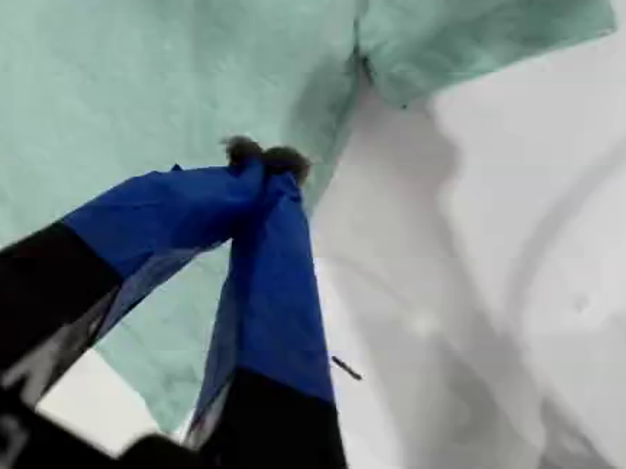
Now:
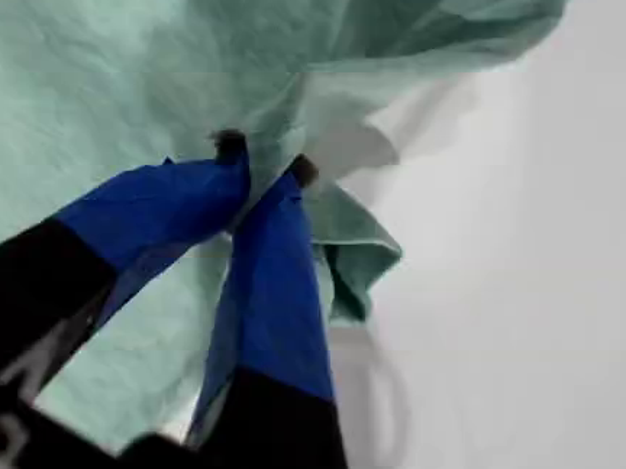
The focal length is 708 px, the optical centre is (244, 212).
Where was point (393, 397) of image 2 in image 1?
[532, 227]
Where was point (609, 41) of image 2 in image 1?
out of view
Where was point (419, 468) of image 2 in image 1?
[578, 301]
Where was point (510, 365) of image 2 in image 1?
out of view
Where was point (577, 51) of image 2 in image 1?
out of view
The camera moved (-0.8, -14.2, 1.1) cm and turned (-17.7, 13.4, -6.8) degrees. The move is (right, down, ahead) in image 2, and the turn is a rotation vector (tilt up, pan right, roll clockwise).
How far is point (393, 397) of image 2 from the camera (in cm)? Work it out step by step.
Match in image 1: (532, 227)
Lens distortion: small
Corrected for the turn = (532, 227) rotated by (17.7, -13.4, 6.8) degrees = (368, 32)
Disparity in y = 32 - 397 = -365 px
Pixels from centre = 32 - 212 = -180 px
Depth = (focal length · move down - pixels from centre · move ahead) / disparity = (708 · (-14.2) - (-180) · 1.1) / (-365) = (-10053.6 - (-198)) / (-365) = -9855.6 / (-365) = 27.0 cm
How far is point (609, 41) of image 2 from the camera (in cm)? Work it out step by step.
Match in image 1: out of view, so can't triangulate
Estimated depth ≈ 21.3 cm
